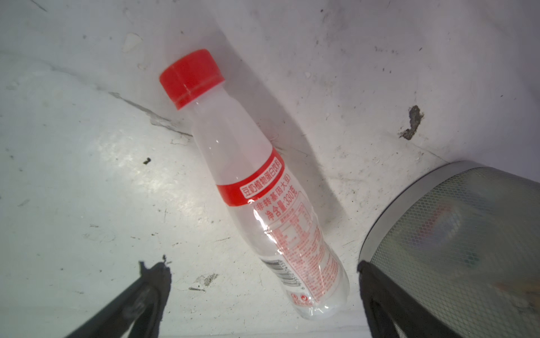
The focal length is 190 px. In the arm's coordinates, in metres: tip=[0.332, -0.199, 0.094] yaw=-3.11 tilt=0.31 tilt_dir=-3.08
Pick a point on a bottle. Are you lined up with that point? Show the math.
Bottle: at (270, 209)
Where the gripper would land: (254, 239)
Error right in the picture ≈ 0.011 m
Error up in the picture ≈ 0.019 m
Picture right, in the arm's axes = (cos(yaw), sin(yaw)) = (cos(-3.11), sin(-3.11)) = (-1.000, -0.032)
Picture up, in the arm's axes = (-sin(yaw), cos(yaw)) = (0.032, -1.000)
Move = error right × picture right + error up × picture up = 0.011 × (-1.000, -0.032) + 0.019 × (0.032, -1.000) = (-0.010, -0.019) m
Goal = tip + move = (0.332, -0.199) + (-0.010, -0.019) = (0.322, -0.218) m
Distance to move = √((-0.010)² + (-0.019)²) = 0.021 m
Lined up (within 0.02 m)? 0.021 ≥ 0.02, so no
